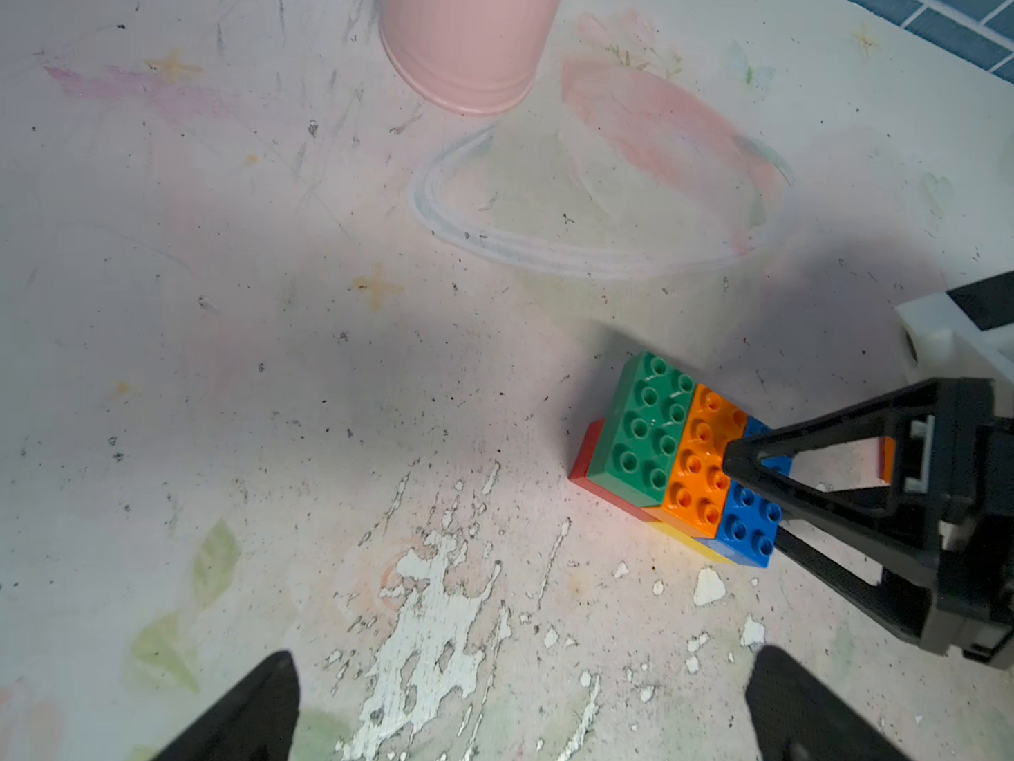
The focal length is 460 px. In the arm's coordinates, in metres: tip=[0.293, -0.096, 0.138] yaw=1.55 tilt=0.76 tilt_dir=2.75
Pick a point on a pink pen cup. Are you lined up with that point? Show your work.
Pink pen cup: at (467, 0)
Spot straight below the gripper: (433, 573)
Gap right in the picture ≈ -0.003 m
Gap up in the picture ≈ 0.238 m
Picture right, in the arm's axes = (cos(yaw), sin(yaw)) = (cos(1.55), sin(1.55)) = (0.021, 1.000)
Picture up, in the arm's axes = (-sin(yaw), cos(yaw)) = (-1.000, 0.021)
Move = gap right × picture right + gap up × picture up = -0.003 × (0.021, 1.000) + 0.238 × (-1.000, 0.021) = (-0.238, 0.002) m
New position = tip + move = (0.293, -0.096) + (-0.238, 0.002) = (0.055, -0.094) m
Distance to move = √((-0.238)² + 0.002²) = 0.238 m
Lined up (within 0.02 m)? 0.238 ≥ 0.02, so no
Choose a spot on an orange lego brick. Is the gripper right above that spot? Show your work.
Orange lego brick: at (716, 423)
Spot straight below the gripper: (433, 573)
Gap right in the picture ≈ 0.120 m
Gap up in the picture ≈ 0.062 m
Picture right, in the arm's axes = (cos(yaw), sin(yaw)) = (cos(1.55), sin(1.55)) = (0.021, 1.000)
Picture up, in the arm's axes = (-sin(yaw), cos(yaw)) = (-1.000, 0.021)
Move = gap right × picture right + gap up × picture up = 0.120 × (0.021, 1.000) + 0.062 × (-1.000, 0.021) = (-0.059, 0.121) m
New position = tip + move = (0.293, -0.096) + (-0.059, 0.121) = (0.234, 0.025) m
Distance to move = √((-0.059)² + 0.121²) = 0.135 m
Lined up (within 0.02 m)? 0.135 ≥ 0.02, so no
